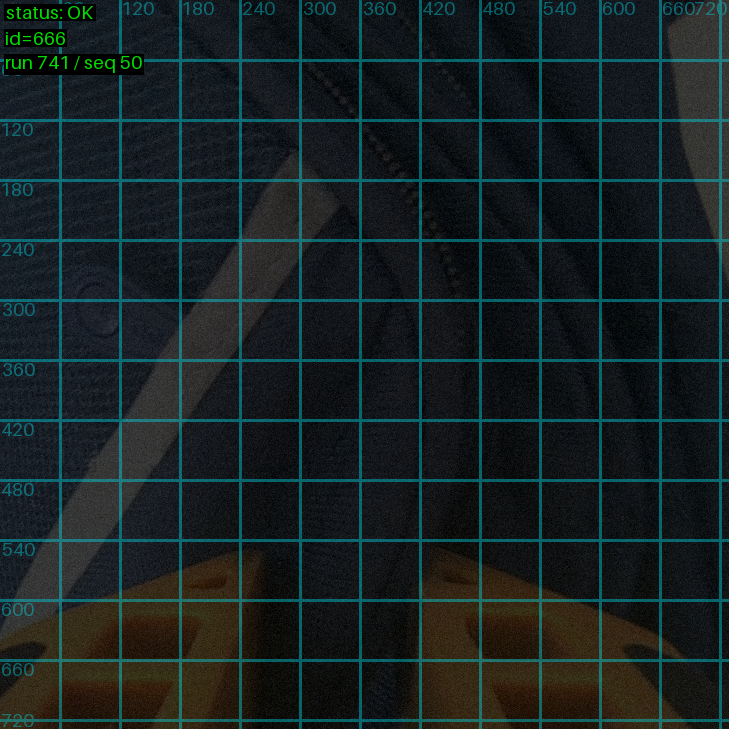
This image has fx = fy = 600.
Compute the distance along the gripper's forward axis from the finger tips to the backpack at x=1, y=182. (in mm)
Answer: 22
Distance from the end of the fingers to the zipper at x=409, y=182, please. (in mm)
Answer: 64
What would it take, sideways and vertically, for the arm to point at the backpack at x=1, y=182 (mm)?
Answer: left by 51 / up by 59
